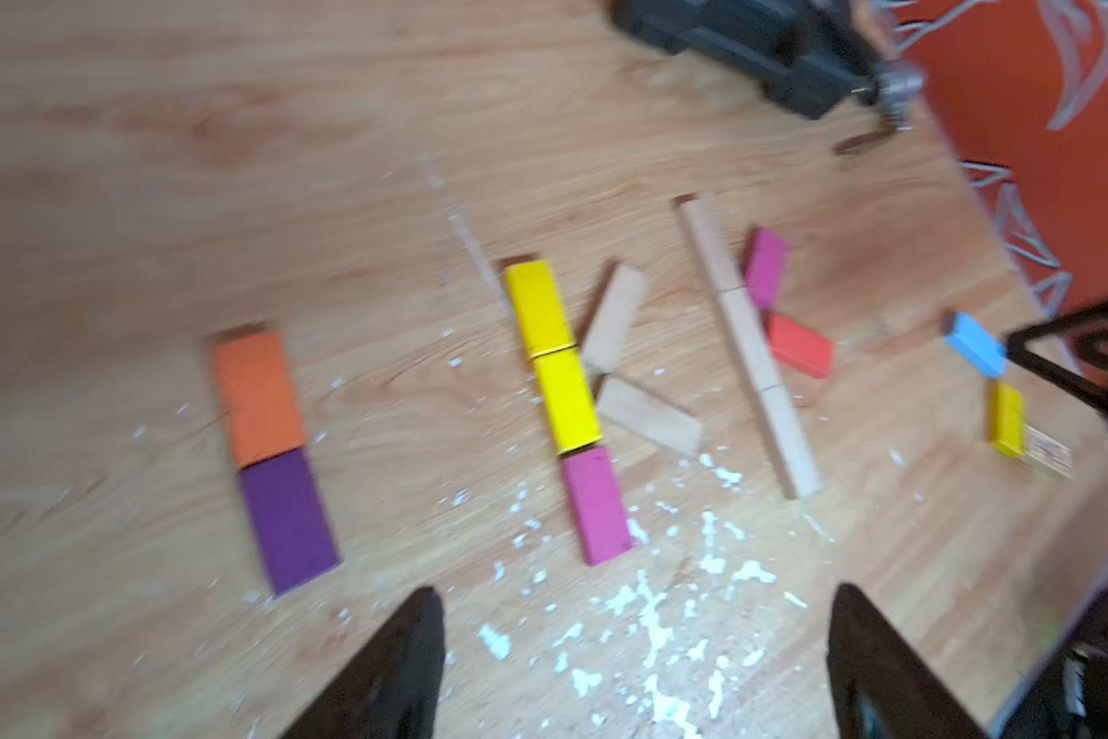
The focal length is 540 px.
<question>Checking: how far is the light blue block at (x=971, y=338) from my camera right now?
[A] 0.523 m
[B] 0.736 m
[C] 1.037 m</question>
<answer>[A] 0.523 m</answer>
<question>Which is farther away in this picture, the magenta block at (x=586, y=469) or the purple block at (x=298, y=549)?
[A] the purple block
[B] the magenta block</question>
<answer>[B] the magenta block</answer>
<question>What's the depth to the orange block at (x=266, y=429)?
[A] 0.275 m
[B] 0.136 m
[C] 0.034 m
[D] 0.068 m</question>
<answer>[A] 0.275 m</answer>
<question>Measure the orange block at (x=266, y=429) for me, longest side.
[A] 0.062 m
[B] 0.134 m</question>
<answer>[A] 0.062 m</answer>
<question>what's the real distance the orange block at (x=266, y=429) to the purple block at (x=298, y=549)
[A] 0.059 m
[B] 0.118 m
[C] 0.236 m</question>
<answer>[A] 0.059 m</answer>
